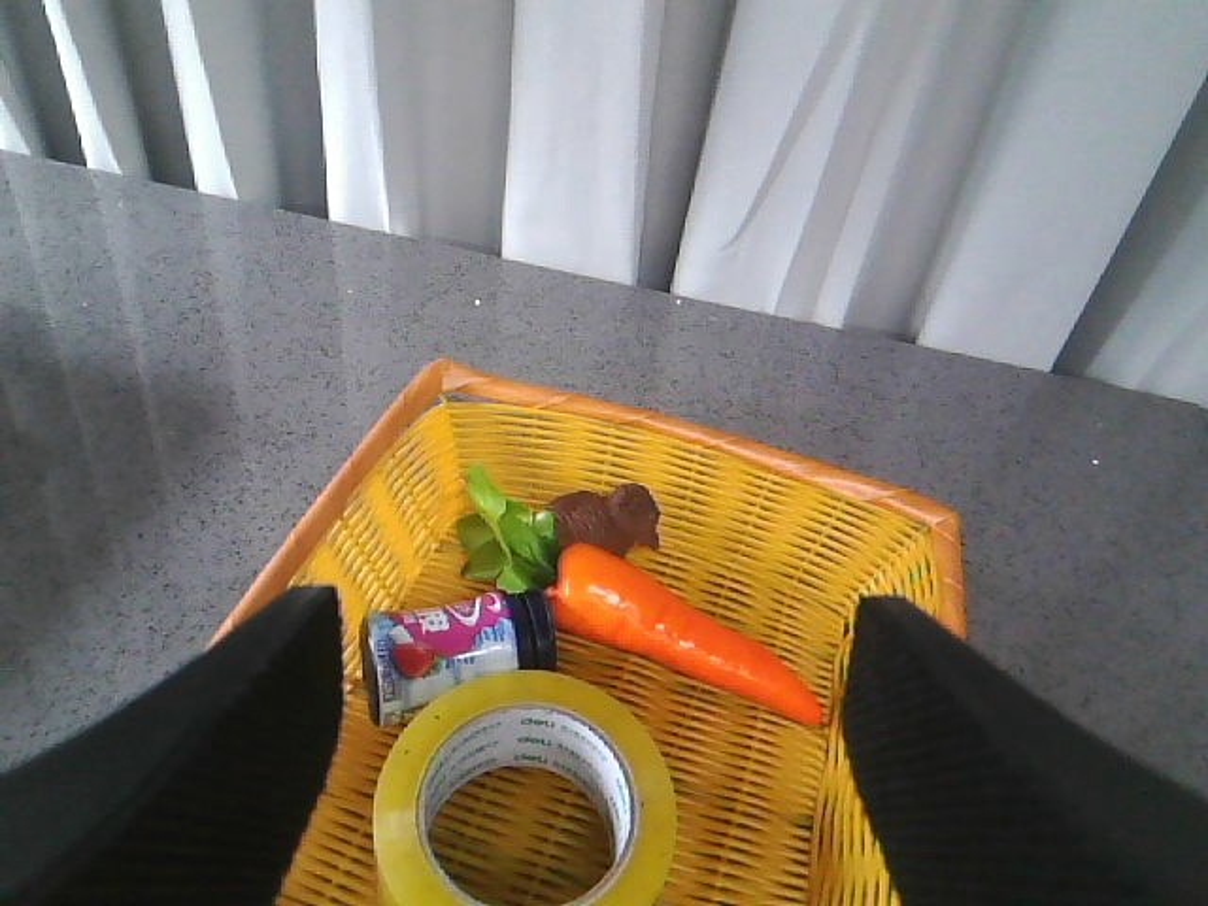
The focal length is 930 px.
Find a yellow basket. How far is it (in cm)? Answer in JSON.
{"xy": [778, 538], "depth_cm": 48.5}
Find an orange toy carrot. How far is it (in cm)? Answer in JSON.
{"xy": [610, 603], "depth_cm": 41.5}
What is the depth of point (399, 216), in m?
0.700
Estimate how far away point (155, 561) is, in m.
0.464
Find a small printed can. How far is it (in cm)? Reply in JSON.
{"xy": [418, 652], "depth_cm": 38.5}
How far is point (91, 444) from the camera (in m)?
0.512
